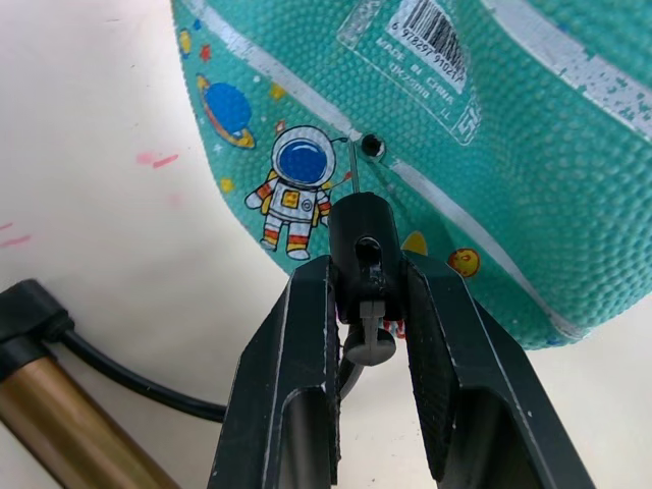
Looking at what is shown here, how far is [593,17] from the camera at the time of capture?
0.210 feet

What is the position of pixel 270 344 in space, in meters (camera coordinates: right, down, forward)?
(-0.010, 0.018, 0.068)

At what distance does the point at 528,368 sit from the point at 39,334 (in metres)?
0.220

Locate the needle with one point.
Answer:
[355, 166]

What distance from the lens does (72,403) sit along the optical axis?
17.9 cm

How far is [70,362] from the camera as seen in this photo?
7.83 inches

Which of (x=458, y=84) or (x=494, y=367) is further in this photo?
(x=458, y=84)

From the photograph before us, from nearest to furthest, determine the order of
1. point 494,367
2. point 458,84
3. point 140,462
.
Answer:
point 494,367
point 458,84
point 140,462

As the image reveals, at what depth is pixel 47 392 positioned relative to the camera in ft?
0.585

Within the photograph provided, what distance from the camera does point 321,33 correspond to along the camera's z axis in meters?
0.112

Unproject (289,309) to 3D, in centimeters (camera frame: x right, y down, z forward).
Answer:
(-0.7, 1.3, 7.5)

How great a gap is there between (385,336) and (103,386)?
0.538ft

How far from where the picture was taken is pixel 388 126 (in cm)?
11.5

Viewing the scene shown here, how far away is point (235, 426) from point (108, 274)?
0.182m

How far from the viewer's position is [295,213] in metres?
0.125

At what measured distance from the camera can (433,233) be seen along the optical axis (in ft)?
0.372

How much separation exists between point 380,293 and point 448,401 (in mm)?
31

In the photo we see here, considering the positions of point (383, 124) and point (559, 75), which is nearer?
point (559, 75)
